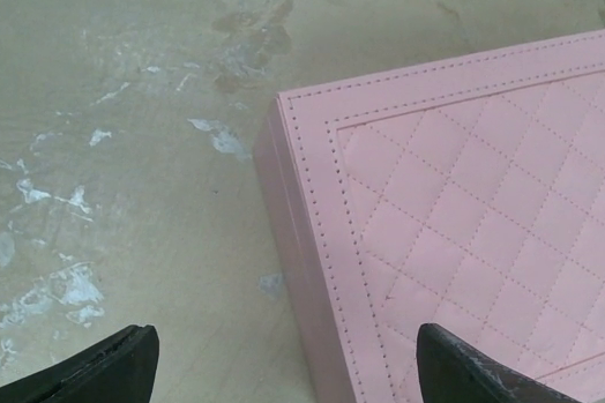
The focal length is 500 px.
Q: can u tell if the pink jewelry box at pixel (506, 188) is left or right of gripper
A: right
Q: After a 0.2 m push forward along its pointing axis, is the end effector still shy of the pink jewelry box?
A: no
